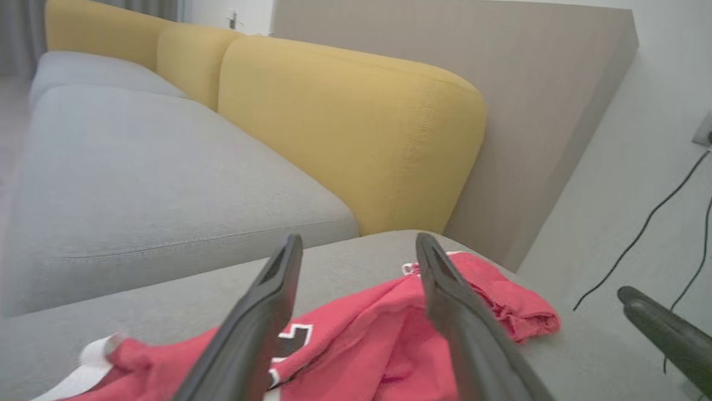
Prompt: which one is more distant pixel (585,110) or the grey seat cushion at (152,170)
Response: Pixel (585,110) is deeper.

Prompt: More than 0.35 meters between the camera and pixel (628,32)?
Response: yes

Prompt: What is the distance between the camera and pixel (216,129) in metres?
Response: 0.902 meters.

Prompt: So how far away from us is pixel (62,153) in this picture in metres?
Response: Looks like 0.525 meters.

